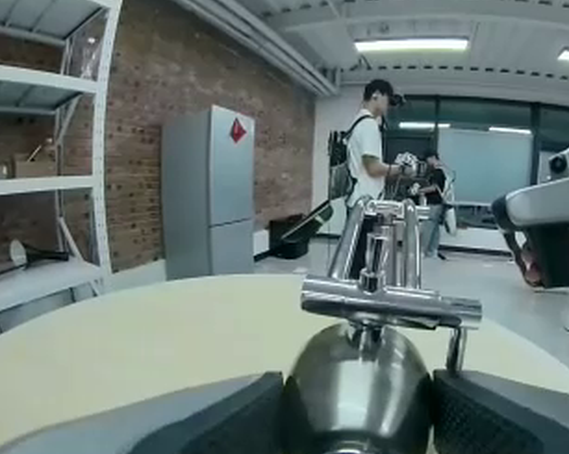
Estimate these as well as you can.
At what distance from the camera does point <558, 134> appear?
291 centimeters
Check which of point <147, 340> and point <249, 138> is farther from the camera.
point <249, 138>
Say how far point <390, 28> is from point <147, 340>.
359 centimeters
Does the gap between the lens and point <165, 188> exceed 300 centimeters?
no
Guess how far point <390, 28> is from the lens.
267 centimeters
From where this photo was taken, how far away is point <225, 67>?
264 centimeters
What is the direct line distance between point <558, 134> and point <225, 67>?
478 centimeters
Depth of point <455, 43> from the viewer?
210 centimeters
